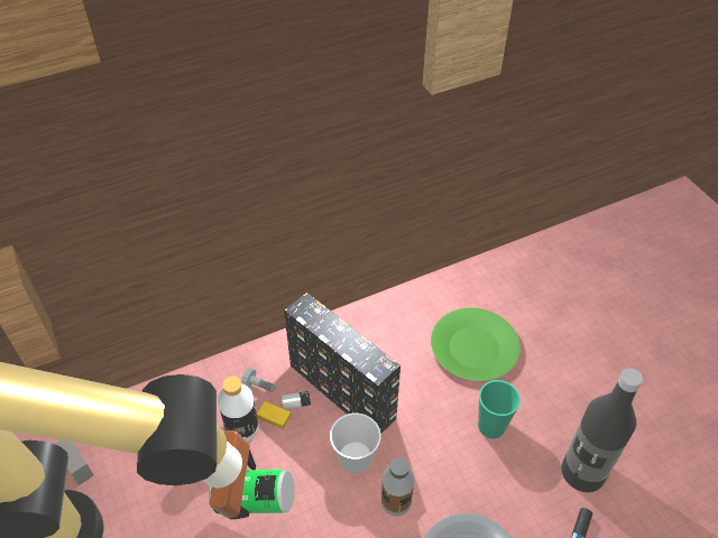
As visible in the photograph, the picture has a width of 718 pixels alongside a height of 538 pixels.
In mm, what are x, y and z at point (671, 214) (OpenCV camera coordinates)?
(708, -123, 1711)

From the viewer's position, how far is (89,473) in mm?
1283

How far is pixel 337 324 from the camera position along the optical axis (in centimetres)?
128.8

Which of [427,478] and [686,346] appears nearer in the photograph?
[427,478]

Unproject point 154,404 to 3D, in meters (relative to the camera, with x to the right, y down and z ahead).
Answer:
(-0.259, 0.171, 0.955)

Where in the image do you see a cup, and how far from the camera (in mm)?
[355,441], 1332 mm

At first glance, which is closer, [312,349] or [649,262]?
[312,349]

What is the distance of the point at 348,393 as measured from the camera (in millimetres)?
1315

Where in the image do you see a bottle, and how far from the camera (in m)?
(238, 408), 1.257 m

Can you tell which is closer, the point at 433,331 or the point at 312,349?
the point at 312,349

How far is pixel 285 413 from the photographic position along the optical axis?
135.9 centimetres

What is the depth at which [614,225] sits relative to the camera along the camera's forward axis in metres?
1.688

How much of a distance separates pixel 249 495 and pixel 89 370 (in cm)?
148.6

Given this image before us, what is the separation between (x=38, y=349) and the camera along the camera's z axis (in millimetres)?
2414

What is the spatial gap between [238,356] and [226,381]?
210mm

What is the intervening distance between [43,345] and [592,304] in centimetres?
173.1

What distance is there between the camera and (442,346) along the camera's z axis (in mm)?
1460

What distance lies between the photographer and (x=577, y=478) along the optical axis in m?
1.258

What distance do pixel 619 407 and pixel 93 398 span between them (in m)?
0.733

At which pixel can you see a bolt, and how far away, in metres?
(254,380), 1.391 metres
